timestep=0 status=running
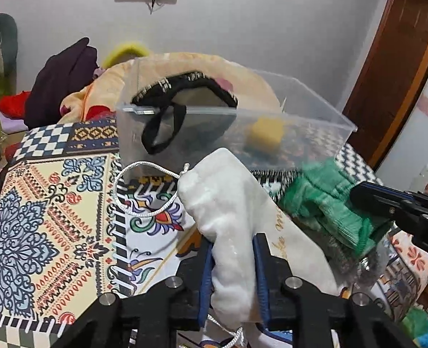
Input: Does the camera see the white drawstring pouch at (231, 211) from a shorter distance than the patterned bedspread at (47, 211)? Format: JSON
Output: {"value": true}
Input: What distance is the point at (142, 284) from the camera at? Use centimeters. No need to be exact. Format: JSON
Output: {"value_cm": 13}
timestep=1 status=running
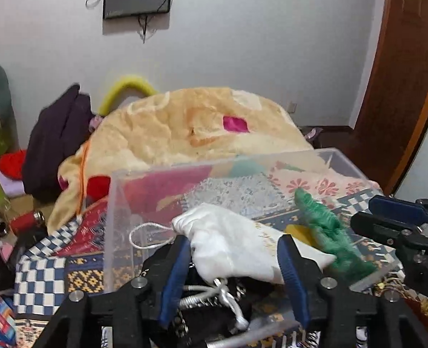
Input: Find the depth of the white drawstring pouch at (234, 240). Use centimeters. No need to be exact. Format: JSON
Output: {"value_cm": 15}
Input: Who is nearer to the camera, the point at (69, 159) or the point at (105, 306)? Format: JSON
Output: {"value": "point at (105, 306)"}
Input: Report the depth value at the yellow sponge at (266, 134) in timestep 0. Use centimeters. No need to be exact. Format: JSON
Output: {"value_cm": 20}
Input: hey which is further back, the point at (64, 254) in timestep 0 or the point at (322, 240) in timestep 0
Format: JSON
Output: {"value": "point at (322, 240) in timestep 0"}
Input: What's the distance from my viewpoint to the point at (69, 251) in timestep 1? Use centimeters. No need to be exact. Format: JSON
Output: {"value_cm": 24}
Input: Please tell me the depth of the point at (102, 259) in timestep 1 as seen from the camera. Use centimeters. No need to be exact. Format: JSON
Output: {"value_cm": 20}
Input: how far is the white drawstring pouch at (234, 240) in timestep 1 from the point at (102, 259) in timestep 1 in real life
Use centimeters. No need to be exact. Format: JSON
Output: {"value_cm": 15}
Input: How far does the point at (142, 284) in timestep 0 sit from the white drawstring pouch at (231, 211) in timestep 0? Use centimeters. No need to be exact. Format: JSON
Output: {"value_cm": 8}
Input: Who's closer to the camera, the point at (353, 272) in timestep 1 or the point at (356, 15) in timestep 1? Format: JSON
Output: {"value": "point at (353, 272) in timestep 1"}
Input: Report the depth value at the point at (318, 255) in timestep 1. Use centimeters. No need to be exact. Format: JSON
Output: {"value_cm": 14}
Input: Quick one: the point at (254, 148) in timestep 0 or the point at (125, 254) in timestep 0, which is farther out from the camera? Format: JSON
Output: {"value": "point at (254, 148) in timestep 0"}
